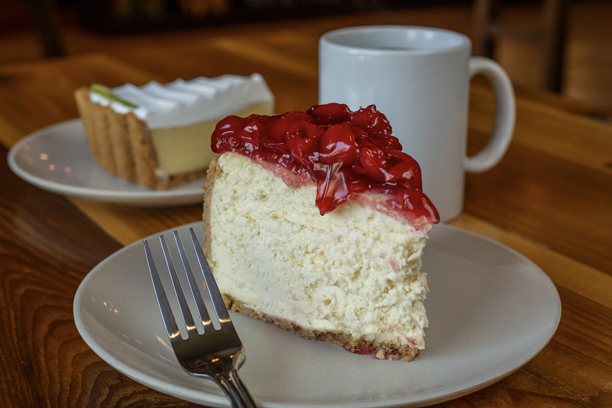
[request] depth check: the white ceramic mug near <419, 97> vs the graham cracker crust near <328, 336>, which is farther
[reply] The white ceramic mug is further.
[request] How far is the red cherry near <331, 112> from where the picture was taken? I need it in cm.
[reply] That's 45.5 centimetres.
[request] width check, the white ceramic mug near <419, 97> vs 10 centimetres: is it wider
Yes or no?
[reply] No.
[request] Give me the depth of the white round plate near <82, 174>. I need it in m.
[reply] I'd say 0.614 metres.
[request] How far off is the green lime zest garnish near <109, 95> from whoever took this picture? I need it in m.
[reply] Estimated at 0.625 metres.
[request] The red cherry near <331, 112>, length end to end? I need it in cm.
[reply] Probably 2.2 centimetres.
